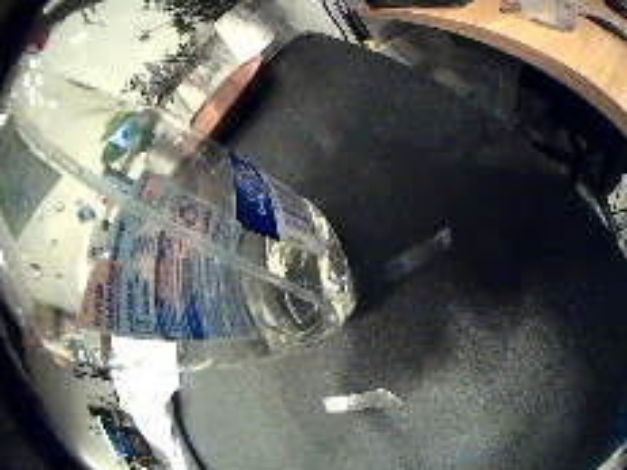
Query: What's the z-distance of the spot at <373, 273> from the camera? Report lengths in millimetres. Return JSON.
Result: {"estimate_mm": 119}
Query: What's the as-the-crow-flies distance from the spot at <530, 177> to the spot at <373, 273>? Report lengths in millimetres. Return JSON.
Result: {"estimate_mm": 114}
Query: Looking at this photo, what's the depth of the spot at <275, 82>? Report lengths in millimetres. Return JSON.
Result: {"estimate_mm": 311}
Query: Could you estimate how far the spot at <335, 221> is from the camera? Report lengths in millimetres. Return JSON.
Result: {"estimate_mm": 147}
